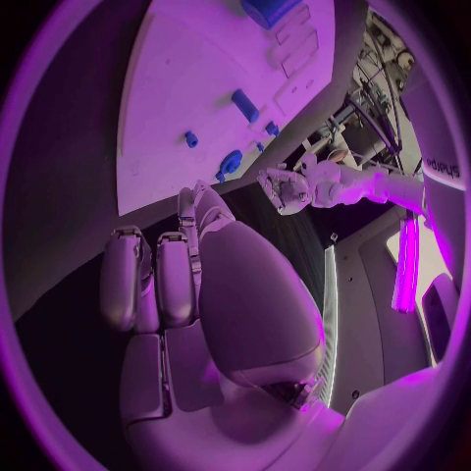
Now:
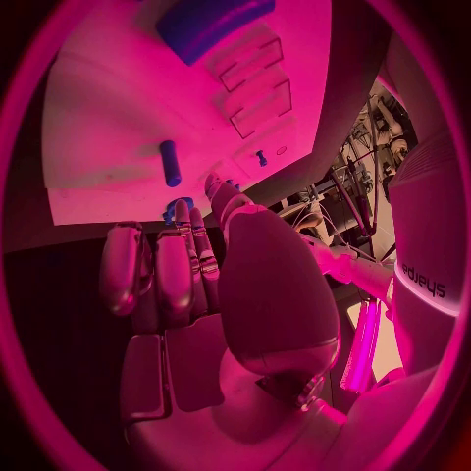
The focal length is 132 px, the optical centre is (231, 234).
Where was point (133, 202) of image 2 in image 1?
[196, 164]
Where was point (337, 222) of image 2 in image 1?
[364, 148]
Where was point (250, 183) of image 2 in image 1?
[285, 123]
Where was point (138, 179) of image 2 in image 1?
[205, 135]
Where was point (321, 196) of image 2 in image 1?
[342, 127]
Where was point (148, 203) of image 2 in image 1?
[207, 163]
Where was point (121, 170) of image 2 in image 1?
[193, 127]
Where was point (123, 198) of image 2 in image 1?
[188, 162]
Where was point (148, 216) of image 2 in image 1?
[204, 179]
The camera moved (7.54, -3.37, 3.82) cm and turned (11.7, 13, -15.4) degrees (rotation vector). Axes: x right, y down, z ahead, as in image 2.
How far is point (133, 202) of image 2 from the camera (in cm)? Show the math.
In image 1: (196, 164)
Lens distortion: too large to triangulate
Depth by eye ≈ 18.9 cm
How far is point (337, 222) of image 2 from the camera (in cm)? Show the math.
In image 1: (364, 148)
Lens distortion: too large to triangulate
Depth by eye ≈ 122.7 cm
